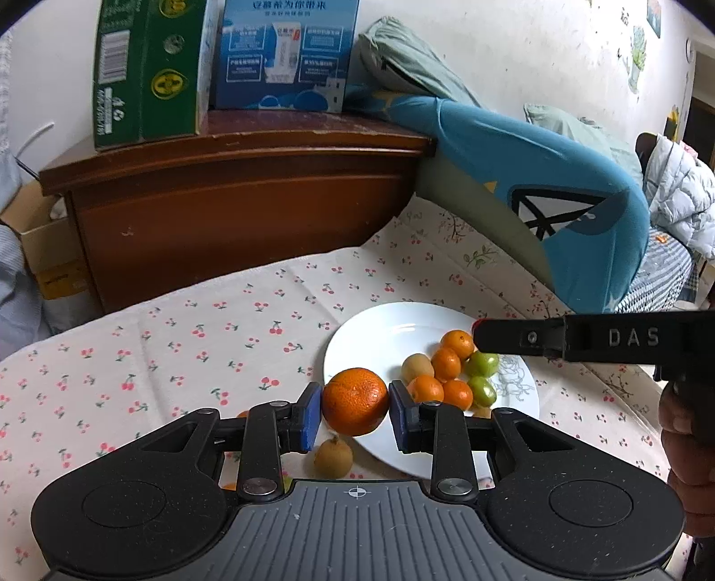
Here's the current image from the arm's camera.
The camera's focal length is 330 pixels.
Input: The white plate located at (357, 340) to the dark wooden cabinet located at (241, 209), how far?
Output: around 20.7 cm
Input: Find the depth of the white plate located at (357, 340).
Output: around 31.7 cm
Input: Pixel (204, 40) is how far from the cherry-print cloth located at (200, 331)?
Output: around 30.1 cm
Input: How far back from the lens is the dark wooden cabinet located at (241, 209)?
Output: around 36.6 cm
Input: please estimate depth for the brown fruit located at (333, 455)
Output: around 21.2 cm
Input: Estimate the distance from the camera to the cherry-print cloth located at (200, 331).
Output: around 30.1 cm
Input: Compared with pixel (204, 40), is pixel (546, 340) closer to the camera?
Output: yes
